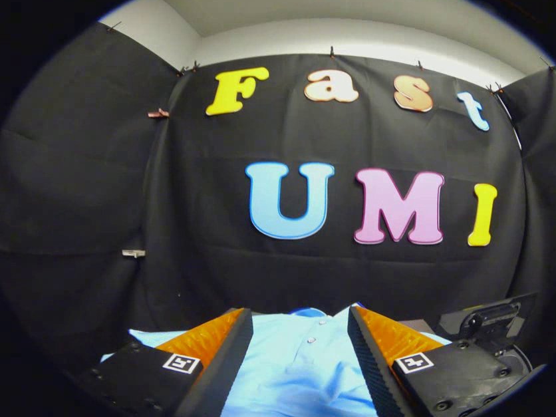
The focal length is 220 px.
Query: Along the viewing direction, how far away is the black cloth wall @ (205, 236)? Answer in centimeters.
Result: 85.3 cm
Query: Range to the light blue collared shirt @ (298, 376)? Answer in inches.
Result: 6.0 in
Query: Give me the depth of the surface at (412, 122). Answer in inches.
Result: 29.7 in
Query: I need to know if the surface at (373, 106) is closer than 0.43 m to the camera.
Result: no
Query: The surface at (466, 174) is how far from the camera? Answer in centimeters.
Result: 68.0 cm
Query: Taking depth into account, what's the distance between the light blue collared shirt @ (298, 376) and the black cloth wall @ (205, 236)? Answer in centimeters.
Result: 77.0 cm
